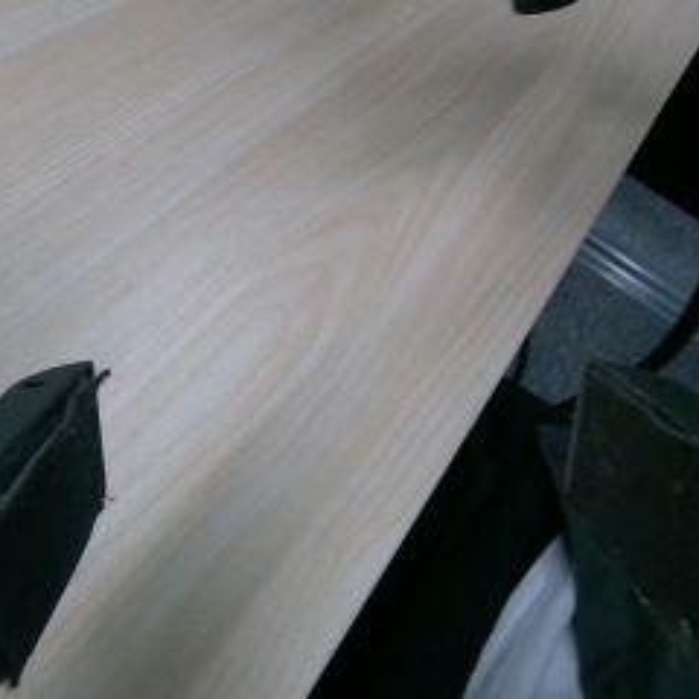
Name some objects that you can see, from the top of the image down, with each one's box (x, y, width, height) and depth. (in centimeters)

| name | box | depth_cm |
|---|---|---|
| black object | [312, 382, 250, 317] | 22.8 |
| white cloth | [466, 536, 116, 163] | 23.7 |

